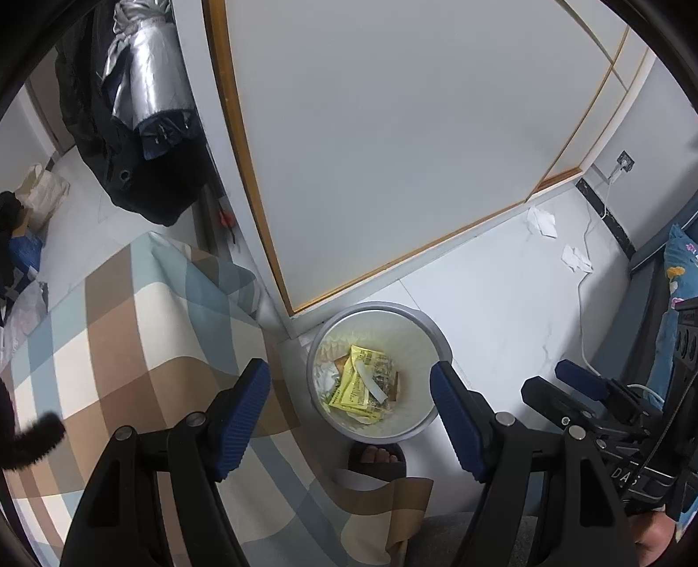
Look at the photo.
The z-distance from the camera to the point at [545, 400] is 5 in.
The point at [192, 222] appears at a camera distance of 27 in.
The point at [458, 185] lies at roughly 16 in from the camera.
